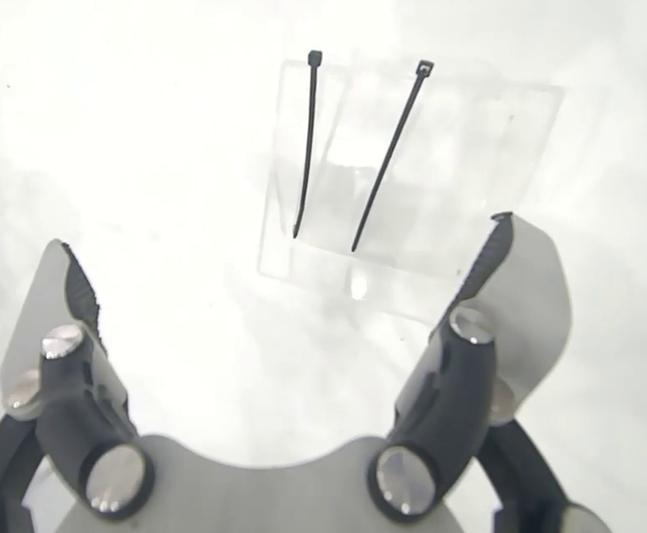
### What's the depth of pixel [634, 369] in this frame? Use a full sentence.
Along the camera's viewing axis, pixel [634, 369] is 0.19 m out.

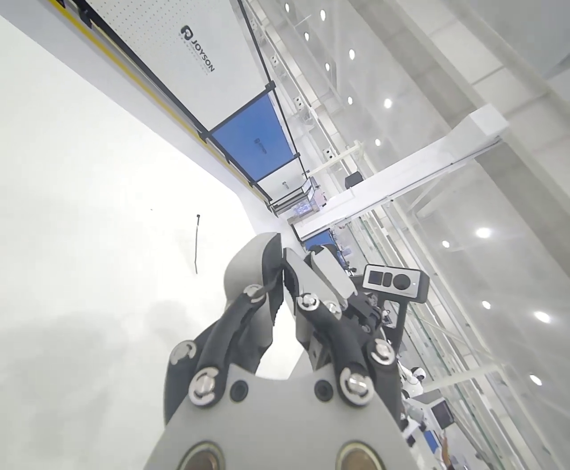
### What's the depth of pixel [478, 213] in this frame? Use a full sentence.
Along the camera's viewing axis, pixel [478, 213] is 2.98 m out.

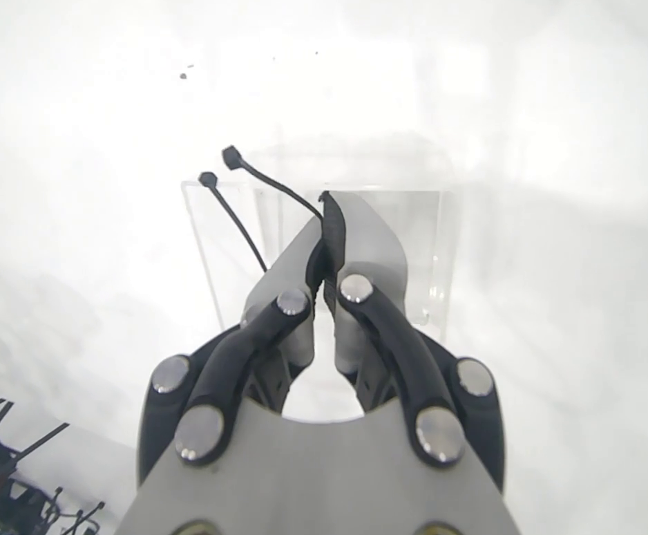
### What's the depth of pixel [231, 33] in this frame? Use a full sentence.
Along the camera's viewing axis, pixel [231, 33] is 0.11 m out.

